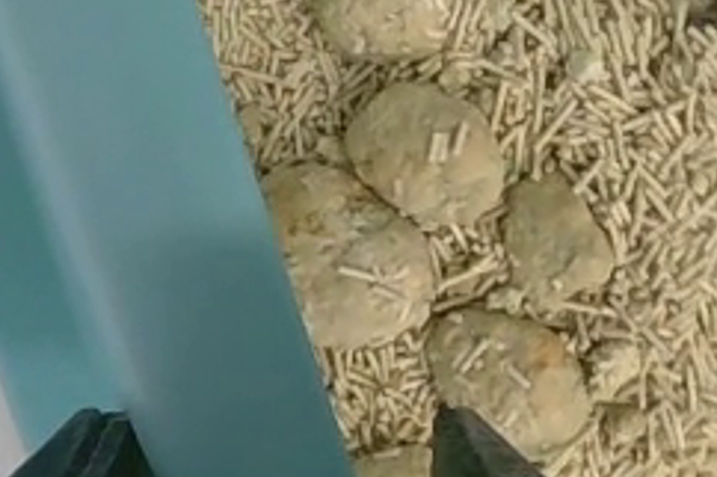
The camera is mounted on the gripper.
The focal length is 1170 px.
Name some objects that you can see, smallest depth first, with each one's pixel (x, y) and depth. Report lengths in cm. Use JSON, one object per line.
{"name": "beige litter clump", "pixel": [425, 149], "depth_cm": 22.5}
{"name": "beige litter clump", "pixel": [359, 274], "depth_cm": 22.6}
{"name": "beige litter clump", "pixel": [558, 253], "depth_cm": 23.0}
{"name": "beige litter clump", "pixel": [517, 374], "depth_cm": 23.1}

